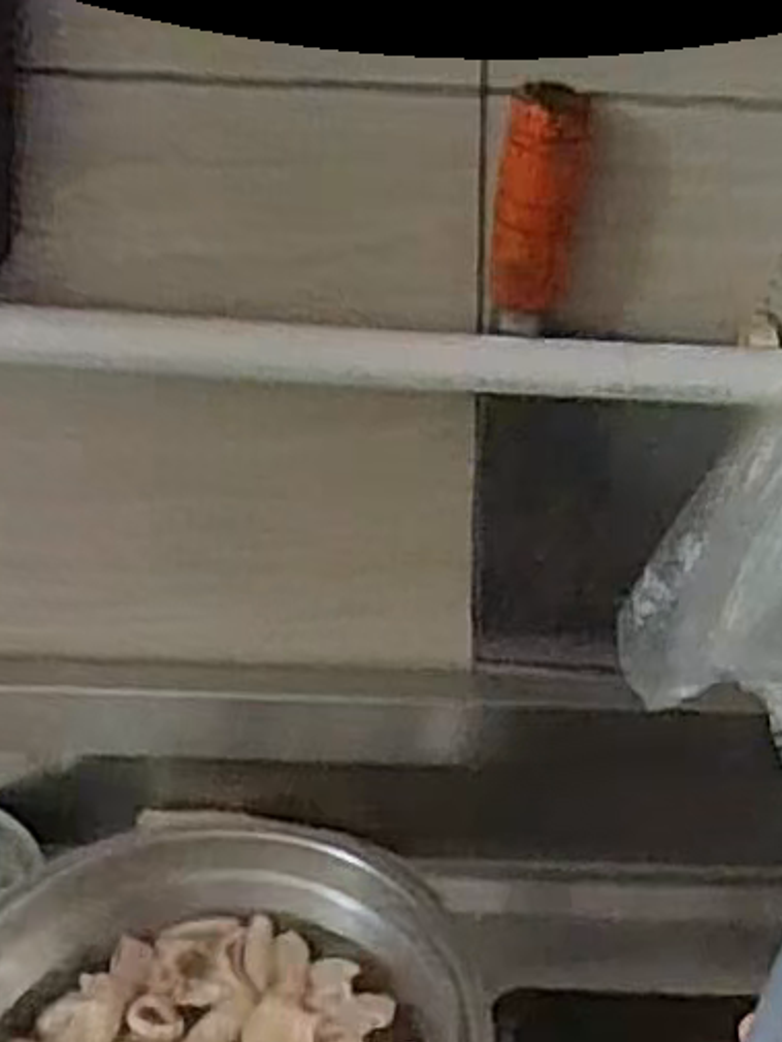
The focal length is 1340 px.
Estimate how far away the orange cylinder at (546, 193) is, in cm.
56.8
